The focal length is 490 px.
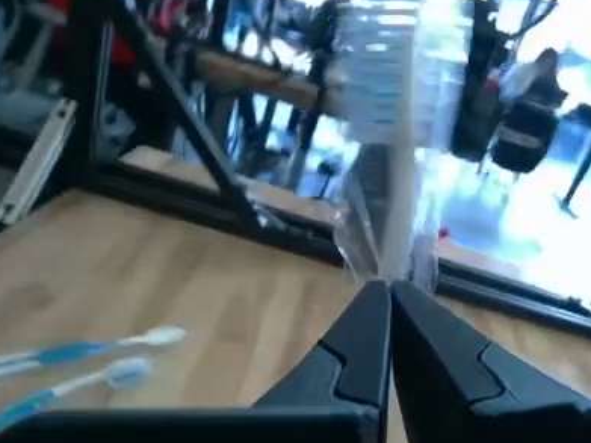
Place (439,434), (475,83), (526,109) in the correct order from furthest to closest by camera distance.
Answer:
(526,109)
(475,83)
(439,434)

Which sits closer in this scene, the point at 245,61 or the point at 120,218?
the point at 120,218

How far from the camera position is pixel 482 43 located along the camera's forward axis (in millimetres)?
390

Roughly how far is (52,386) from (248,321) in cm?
17.3

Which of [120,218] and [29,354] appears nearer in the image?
[29,354]

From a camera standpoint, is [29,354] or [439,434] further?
[29,354]

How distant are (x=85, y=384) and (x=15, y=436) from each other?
0.369 m

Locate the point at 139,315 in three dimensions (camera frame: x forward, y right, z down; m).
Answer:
(0.452, -0.135, 0.083)

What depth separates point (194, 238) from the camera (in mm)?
590

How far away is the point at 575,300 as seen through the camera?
64.6 cm

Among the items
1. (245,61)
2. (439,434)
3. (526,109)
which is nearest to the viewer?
(439,434)

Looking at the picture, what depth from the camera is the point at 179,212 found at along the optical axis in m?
0.621

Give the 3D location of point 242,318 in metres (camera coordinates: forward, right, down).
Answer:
(0.482, -0.049, 0.093)

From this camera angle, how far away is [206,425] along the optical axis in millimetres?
35

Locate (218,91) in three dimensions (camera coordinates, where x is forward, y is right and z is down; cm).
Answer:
(162.8, -24.2, -42.1)

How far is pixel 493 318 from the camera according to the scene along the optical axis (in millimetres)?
592

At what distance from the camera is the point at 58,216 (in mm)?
559

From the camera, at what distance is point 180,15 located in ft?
5.834

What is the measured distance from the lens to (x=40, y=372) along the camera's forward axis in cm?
36.9

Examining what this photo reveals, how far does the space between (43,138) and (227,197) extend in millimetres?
204

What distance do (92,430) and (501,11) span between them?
0.449 meters

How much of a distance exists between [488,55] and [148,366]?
14.44 inches
